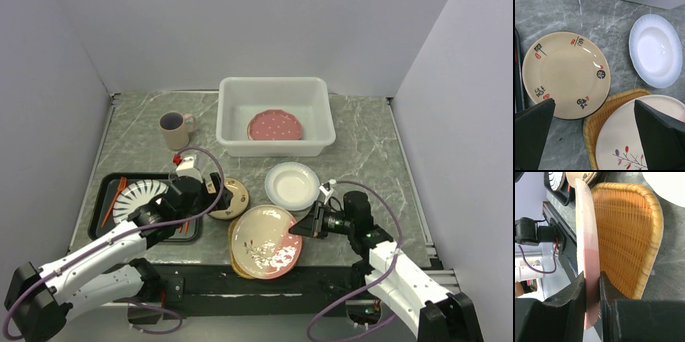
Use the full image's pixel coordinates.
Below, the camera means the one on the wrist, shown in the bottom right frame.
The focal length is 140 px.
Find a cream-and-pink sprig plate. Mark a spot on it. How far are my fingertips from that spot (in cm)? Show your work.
Where the fingertips would meet: pixel (593, 273), depth ≈ 14.9 cm
Cream-and-pink sprig plate: pixel (586, 232), depth ≈ 11.5 cm
Forward = object depth - fingertip depth = 11.5 - 14.9 = -3.4 cm
Right of the fingertips ≈ -0.5 cm
Down from the fingertips ≈ -3.8 cm
Total distance = √(forward² + right² + down²) = √((-3.4)² + (-0.5)² + (-3.8)²) = 5.1 cm
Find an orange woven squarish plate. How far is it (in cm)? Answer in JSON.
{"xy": [624, 232], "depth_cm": 21.4}
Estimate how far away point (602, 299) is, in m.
0.076
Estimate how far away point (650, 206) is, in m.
0.150
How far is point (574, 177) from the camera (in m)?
0.290
